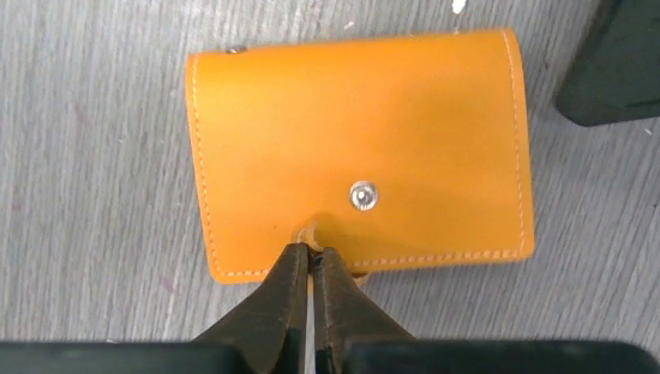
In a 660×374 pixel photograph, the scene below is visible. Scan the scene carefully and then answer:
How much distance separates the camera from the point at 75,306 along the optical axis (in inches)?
8.01

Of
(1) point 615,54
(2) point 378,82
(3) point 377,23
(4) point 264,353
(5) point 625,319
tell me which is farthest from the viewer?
(5) point 625,319

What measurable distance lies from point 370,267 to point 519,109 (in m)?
0.066

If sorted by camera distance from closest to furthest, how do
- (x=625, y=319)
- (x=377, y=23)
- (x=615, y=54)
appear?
(x=615, y=54)
(x=377, y=23)
(x=625, y=319)

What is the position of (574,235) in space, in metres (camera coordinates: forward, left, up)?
(0.191, -0.089, -0.018)

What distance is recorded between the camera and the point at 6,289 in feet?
0.665

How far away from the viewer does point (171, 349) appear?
0.033 m

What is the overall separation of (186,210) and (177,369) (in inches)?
6.58

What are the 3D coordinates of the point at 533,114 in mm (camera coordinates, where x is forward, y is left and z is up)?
(182, -71, 25)

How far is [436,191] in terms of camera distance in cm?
15.9

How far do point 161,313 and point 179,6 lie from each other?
11.6cm

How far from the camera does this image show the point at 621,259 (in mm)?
193

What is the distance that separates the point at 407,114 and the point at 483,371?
0.129 meters

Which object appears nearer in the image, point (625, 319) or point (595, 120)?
point (595, 120)

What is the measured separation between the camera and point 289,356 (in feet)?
0.246

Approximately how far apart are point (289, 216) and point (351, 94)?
0.042 metres

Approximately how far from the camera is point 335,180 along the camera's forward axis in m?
0.160

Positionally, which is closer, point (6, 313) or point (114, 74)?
point (114, 74)

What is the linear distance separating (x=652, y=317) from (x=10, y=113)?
9.92 inches

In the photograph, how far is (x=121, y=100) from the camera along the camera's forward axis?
0.186 m

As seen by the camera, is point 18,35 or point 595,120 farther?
point 18,35

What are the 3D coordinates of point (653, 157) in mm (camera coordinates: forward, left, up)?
(184, -114, 10)

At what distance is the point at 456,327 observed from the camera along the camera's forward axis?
200mm
